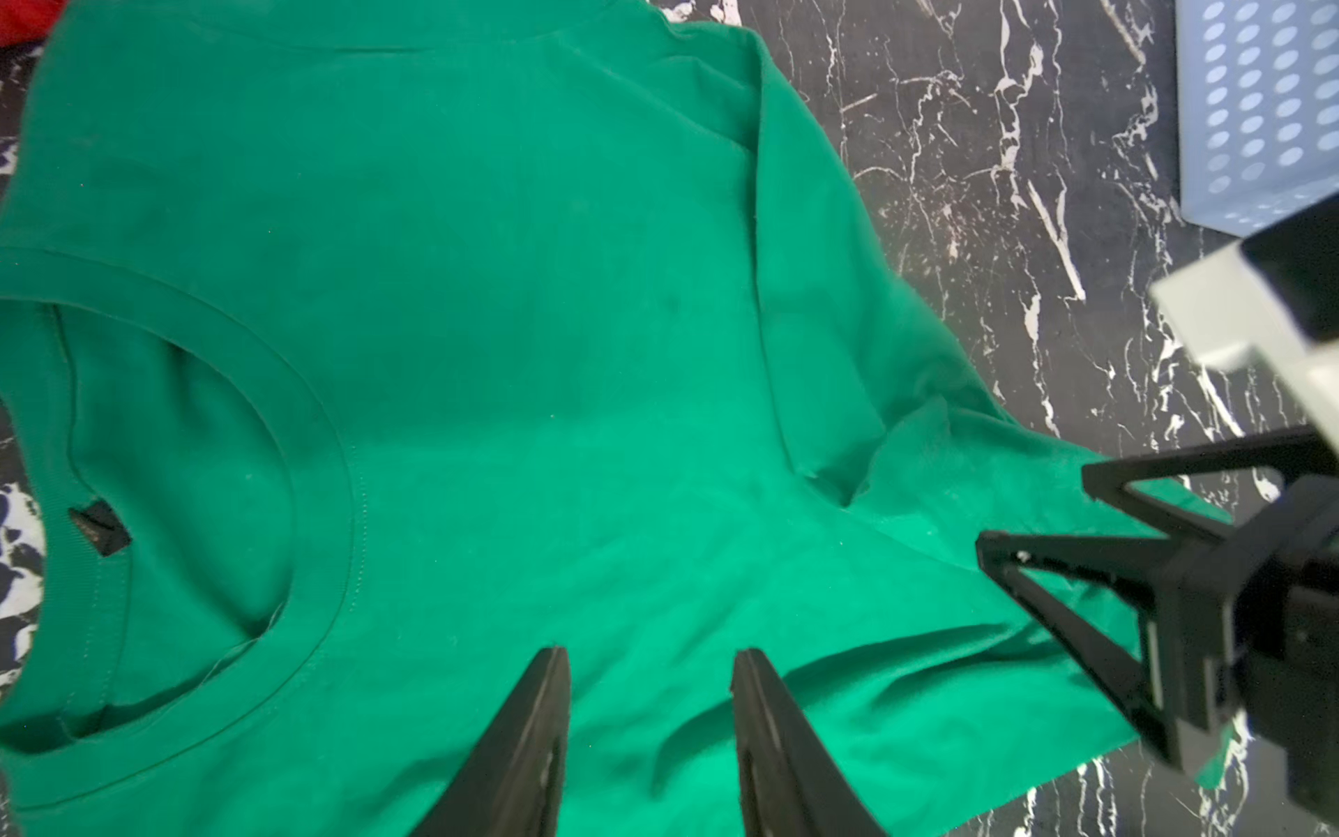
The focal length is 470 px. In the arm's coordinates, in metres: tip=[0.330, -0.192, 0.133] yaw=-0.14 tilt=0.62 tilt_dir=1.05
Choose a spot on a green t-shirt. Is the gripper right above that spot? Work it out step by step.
Green t-shirt: at (485, 364)
Spot straight below the gripper: (588, 558)
Gap right in the picture ≈ -0.046 m
Gap up in the picture ≈ 0.079 m
Picture right, in the arm's axes = (cos(yaw), sin(yaw)) = (cos(-0.14), sin(-0.14)) = (0.990, -0.140)
Picture up, in the arm's axes = (-sin(yaw), cos(yaw)) = (0.140, 0.990)
Move = gap right · picture right + gap up · picture up = -0.046 · (0.990, -0.140) + 0.079 · (0.140, 0.990) = (-0.034, 0.085) m
New position = tip + move = (0.330, -0.192) + (-0.034, 0.085) = (0.296, -0.107) m
Distance to move = √((-0.034)² + 0.085²) = 0.092 m
Lined up (within 0.02 m)? 0.092 ≥ 0.02, so no
